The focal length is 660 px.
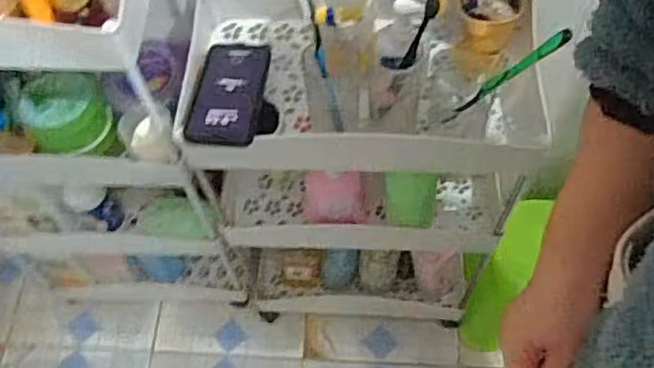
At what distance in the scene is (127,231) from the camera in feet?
3.490

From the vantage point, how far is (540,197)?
45.40 inches

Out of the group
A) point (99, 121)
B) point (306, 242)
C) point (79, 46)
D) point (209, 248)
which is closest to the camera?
point (79, 46)

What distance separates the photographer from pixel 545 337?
444 mm

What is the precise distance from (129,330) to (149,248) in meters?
0.311

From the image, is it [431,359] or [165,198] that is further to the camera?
[431,359]

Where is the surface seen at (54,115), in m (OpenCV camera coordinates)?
(-0.331, -0.083, 0.803)

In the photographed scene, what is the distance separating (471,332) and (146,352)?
0.627 m

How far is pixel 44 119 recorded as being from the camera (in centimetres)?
80.5

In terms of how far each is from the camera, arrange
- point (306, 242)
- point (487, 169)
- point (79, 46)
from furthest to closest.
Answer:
point (306, 242)
point (487, 169)
point (79, 46)

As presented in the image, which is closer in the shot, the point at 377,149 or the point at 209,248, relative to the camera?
the point at 377,149

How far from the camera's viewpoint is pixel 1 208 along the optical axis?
101.1cm

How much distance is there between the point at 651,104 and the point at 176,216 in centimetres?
80.5

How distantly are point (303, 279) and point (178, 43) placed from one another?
52.2 cm

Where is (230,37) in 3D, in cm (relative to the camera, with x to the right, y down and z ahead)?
(-12.3, -18.7, 84.5)

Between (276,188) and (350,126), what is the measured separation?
10.53 inches

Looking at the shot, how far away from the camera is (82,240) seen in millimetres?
1067

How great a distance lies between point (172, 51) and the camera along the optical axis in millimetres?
903

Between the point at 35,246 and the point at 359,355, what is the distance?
2.004 feet

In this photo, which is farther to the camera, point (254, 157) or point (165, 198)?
point (165, 198)

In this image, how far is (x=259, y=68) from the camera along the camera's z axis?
75.8cm

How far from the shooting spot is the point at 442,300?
4.130 ft

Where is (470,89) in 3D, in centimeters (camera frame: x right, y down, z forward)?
(17.1, -11.2, 78.8)
